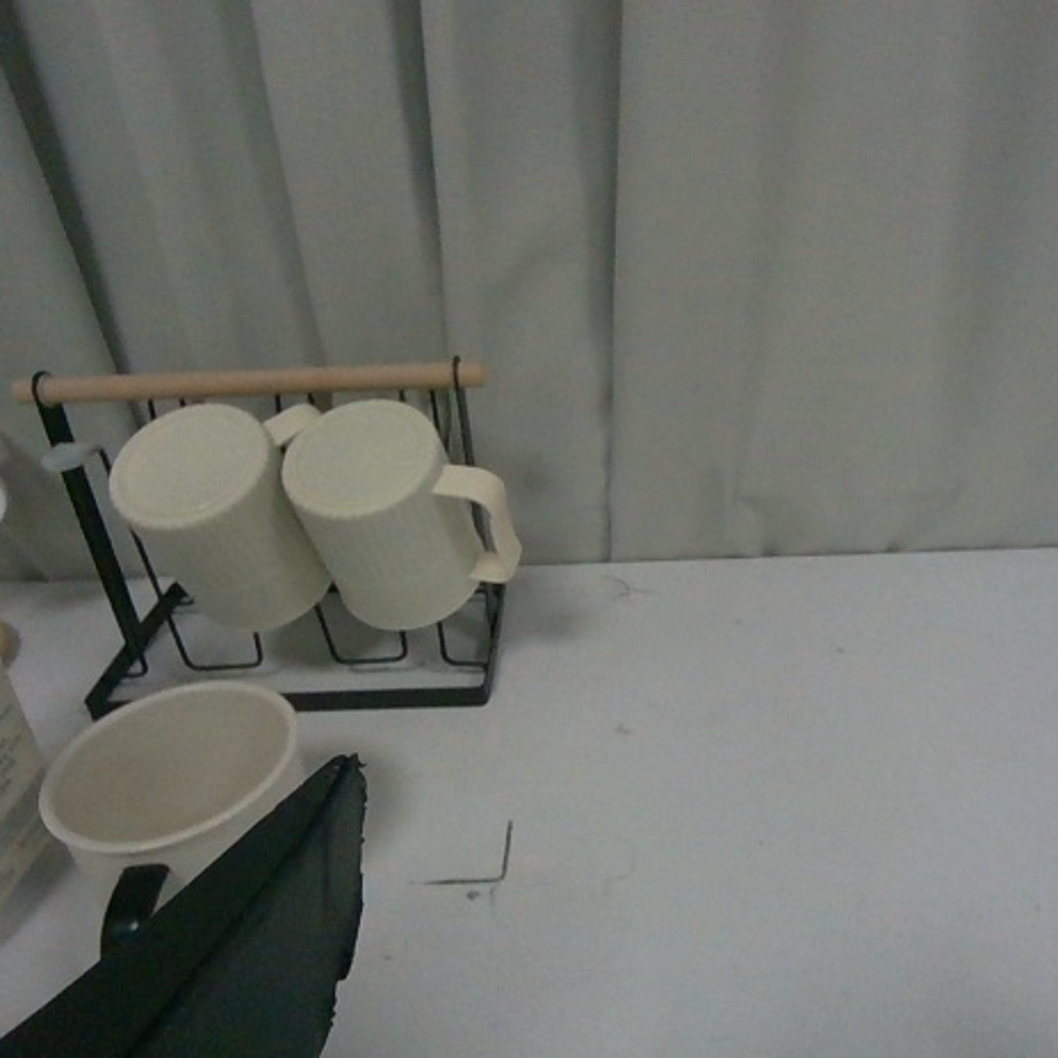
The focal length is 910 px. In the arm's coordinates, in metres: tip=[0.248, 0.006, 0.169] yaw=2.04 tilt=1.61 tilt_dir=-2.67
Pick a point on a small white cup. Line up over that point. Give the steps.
Small white cup: pixel (163, 785)
Going straight down, the gripper lands: below the picture
Error right in the picture ≈ -0.215 m
Error up in the picture ≈ 0.223 m
Picture right, in the arm's axes = (cos(yaw), sin(yaw)) = (cos(2.04), sin(2.04)) = (-0.452, 0.892)
Picture up, in the arm's axes = (-sin(yaw), cos(yaw)) = (-0.892, -0.452)
Move = error right * picture right + error up * picture up = -0.215 * (-0.452, 0.892) + 0.223 * (-0.892, -0.452) = (-0.102, -0.293) m
New position = tip + move = (0.248, 0.006) + (-0.102, -0.293) = (0.146, -0.287) m
Distance to move = sqrt((-0.102)^2 + (-0.293)^2) = 0.310 m
Lined up already (within 0.02 m)? 0.310 >= 0.02, so no
